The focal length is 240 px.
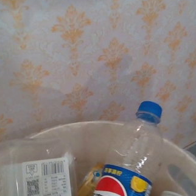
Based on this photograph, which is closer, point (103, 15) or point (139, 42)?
point (103, 15)

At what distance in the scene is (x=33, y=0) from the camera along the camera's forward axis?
0.29 metres

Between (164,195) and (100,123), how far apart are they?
0.403ft

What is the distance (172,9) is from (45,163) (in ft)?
1.09

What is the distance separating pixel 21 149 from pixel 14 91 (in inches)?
3.46

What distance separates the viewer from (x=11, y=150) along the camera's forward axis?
29.2cm

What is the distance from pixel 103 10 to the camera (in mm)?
352

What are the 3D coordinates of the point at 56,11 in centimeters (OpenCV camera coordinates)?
(-5.4, -11.3, 31.6)

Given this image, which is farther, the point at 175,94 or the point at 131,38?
the point at 175,94

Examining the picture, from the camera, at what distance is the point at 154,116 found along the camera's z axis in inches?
11.59

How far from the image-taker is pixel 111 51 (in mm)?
397

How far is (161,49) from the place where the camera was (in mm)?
455

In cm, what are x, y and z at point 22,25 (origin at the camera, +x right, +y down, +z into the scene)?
(-9.5, -9.0, 30.2)

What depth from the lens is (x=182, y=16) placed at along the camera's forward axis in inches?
17.34

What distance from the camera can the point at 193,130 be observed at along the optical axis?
68.8cm

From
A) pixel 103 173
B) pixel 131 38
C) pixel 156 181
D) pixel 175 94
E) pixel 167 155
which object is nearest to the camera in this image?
pixel 103 173

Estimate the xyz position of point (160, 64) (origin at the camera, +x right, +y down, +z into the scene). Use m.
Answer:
(0.123, -0.066, 0.475)

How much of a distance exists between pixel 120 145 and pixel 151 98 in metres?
0.26

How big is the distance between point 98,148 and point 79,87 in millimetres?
107

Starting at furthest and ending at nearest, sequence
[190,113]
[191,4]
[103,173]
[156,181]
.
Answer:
[190,113] > [191,4] > [156,181] > [103,173]

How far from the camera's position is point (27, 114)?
370mm

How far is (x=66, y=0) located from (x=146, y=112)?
0.18 metres

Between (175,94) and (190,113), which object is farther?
(190,113)
